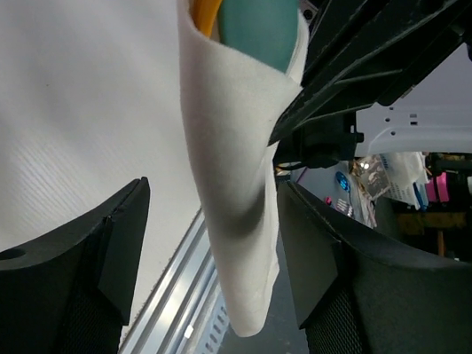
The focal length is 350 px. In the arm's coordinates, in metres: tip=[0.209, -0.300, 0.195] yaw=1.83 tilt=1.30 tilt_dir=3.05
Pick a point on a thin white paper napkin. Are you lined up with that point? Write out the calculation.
Thin white paper napkin: pixel (235, 97)
Going straight down, the gripper lands at: (212, 185)
Error right in the image ≈ -0.041 m (as if seen from straight overhead; perspective puts the point's pixel right of the landing spot)
Error up in the image ≈ 0.016 m
Image right, in the arm's axes = (cos(yaw), sin(yaw)) = (cos(1.83), sin(1.83)) = (-0.256, 0.967)
Image up, in the arm's axes = (-sin(yaw), cos(yaw)) = (-0.967, -0.256)
Move = error right * image right + error up * image up = -0.041 * (-0.256, 0.967) + 0.016 * (-0.967, -0.256) = (-0.005, -0.044) m
New position = tip + move = (0.209, -0.300) + (-0.005, -0.044) = (0.204, -0.344) m
Length of the move = sqrt((-0.005)^2 + (-0.044)^2) = 0.044 m
Lined up (within 0.02 m)? 0.044 >= 0.02, so no
